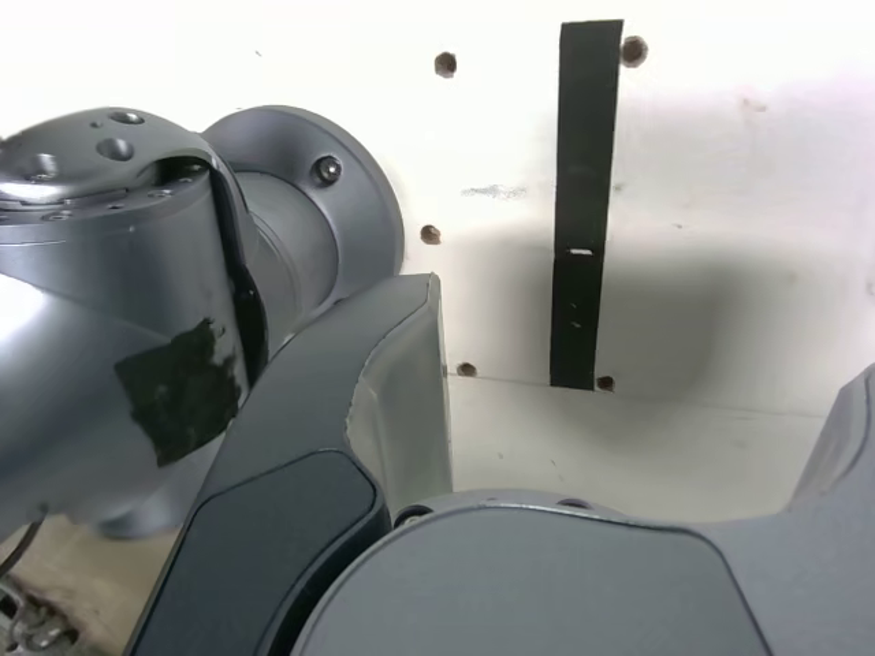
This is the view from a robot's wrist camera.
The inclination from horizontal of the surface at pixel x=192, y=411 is 71 degrees.
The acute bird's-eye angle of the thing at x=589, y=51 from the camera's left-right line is 85 degrees.
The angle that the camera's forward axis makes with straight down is 35 degrees.
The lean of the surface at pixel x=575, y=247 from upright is 90 degrees.
